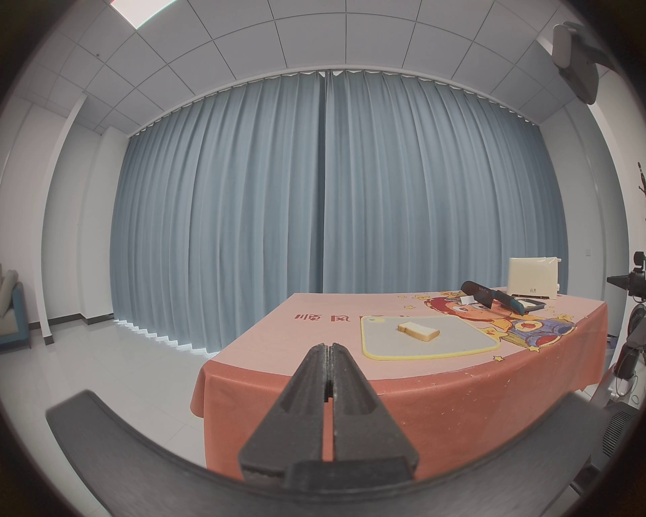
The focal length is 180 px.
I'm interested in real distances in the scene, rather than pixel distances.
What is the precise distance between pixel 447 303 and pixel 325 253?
83.4 centimetres

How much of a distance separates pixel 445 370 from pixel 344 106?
1.842 metres

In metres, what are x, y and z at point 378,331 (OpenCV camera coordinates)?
(0.115, 0.150, 0.342)

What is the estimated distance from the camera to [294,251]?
1.274 m

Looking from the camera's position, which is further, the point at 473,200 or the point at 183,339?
the point at 183,339

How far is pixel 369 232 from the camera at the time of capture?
4.094 ft

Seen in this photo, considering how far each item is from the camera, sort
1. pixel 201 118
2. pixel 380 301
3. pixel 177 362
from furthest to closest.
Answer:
1. pixel 201 118
2. pixel 177 362
3. pixel 380 301

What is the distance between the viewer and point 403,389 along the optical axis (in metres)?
0.168

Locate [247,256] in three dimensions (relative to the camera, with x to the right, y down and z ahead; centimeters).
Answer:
(-60.4, -2.3, 134.9)

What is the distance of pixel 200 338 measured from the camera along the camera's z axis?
4.584 feet

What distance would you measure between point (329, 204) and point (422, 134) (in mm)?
1078

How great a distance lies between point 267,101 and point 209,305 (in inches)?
79.27

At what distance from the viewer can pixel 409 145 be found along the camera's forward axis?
1.216 metres

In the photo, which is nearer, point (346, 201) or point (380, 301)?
point (380, 301)

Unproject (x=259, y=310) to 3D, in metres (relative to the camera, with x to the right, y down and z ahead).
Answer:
(-0.498, 0.404, 1.315)

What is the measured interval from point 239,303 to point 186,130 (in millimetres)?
2020

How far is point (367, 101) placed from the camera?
4.064ft

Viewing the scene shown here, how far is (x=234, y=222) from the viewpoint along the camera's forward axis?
1341mm

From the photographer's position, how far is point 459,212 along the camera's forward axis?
3.878 ft

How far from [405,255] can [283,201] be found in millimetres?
998

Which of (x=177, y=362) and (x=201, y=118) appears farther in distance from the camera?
(x=201, y=118)

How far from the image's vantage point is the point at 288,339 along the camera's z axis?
12.46 inches

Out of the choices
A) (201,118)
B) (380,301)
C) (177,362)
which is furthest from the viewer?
(201,118)
